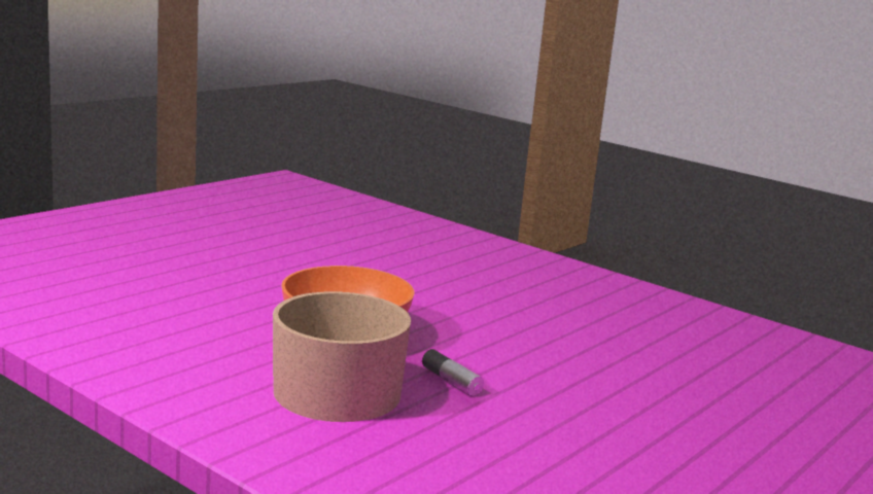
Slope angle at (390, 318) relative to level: 88°
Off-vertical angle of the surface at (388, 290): 20°
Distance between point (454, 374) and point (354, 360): 0.121 meters
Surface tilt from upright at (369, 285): 20°
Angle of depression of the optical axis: 18°
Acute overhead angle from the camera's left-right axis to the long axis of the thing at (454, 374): 52°
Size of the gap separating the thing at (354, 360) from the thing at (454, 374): 0.038 meters
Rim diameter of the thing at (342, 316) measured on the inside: 0.104 meters
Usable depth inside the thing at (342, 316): 0.065 meters
